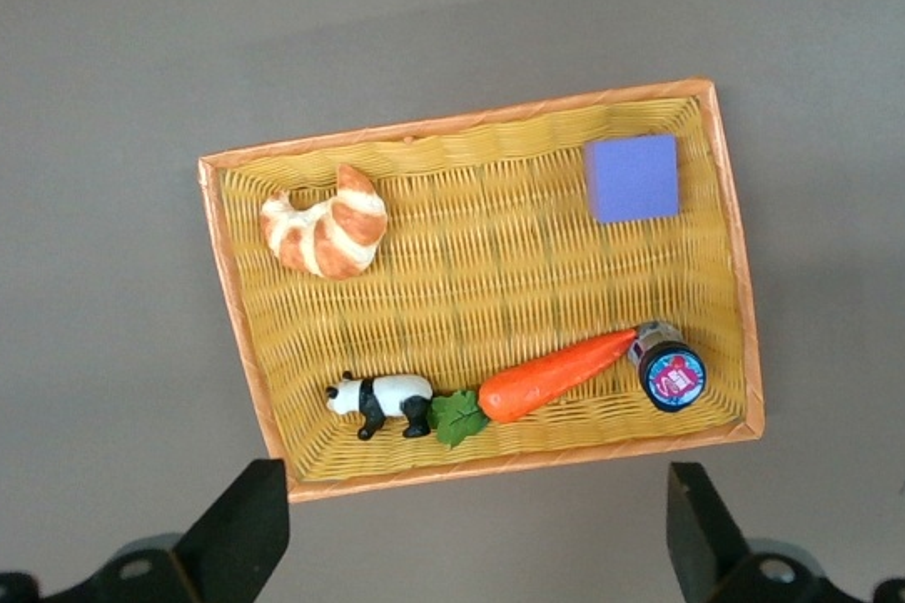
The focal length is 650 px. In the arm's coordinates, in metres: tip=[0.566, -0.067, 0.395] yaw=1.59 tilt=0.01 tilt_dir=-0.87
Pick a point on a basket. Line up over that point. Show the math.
Basket: pixel (496, 273)
Where the gripper would land: (511, 284)
Gap right in the picture ≈ -0.013 m
Gap up in the picture ≈ 0.010 m
Picture right, in the arm's axes = (cos(yaw), sin(yaw)) = (cos(1.59), sin(1.59)) = (-0.019, 1.000)
Picture up, in the arm's axes = (-sin(yaw), cos(yaw)) = (-1.000, -0.019)
Move = gap right × picture right + gap up × picture up = -0.013 × (-0.019, 1.000) + 0.010 × (-1.000, -0.019) = (-0.010, -0.013) m
Goal = tip + move = (0.566, -0.067) + (-0.010, -0.013) = (0.556, -0.080) m
Length of the move = √((-0.010)² + (-0.013)²) = 0.016 m
Already lined up (within 0.02 m)? 0.016 < 0.02, so yes
